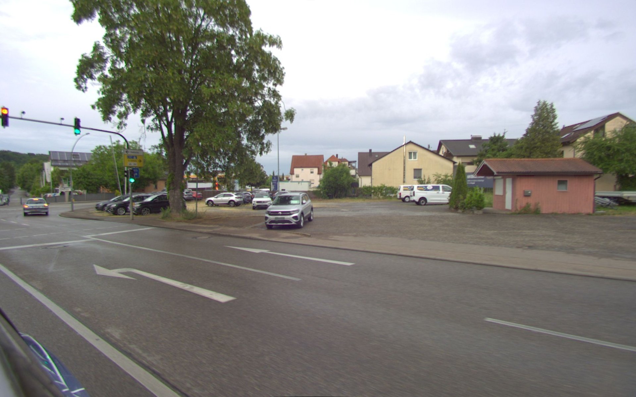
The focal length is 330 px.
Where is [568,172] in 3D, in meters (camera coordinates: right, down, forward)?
(14.50, -1.38, 18.73)

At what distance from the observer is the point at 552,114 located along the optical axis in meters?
44.5

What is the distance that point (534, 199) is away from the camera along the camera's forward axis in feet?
64.0

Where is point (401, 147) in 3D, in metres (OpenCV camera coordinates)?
(13.21, -7.26, 49.07)

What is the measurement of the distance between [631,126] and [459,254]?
45.2 meters

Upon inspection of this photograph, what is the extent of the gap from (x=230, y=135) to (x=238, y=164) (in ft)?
8.12

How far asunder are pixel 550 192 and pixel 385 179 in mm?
30561

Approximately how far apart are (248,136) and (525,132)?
42927 mm

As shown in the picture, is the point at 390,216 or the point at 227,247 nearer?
the point at 227,247

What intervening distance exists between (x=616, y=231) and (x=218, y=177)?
2207 centimetres

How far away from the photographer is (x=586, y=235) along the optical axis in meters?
11.5

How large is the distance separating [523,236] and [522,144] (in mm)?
42593

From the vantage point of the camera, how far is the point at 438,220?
17.3 metres

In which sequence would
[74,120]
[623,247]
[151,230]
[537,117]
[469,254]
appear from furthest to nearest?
[537,117] → [74,120] → [151,230] → [623,247] → [469,254]

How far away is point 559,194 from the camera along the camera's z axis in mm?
19257

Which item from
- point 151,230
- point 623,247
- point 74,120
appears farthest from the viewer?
point 74,120

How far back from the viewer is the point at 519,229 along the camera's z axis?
13291mm

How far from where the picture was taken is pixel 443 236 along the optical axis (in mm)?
12115

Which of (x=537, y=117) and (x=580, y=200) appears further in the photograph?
(x=537, y=117)

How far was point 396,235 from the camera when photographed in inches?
491

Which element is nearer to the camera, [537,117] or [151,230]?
[151,230]

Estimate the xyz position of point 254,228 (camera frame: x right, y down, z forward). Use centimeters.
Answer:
(-289, 148, 1622)

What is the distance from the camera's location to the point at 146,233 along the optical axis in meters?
14.8
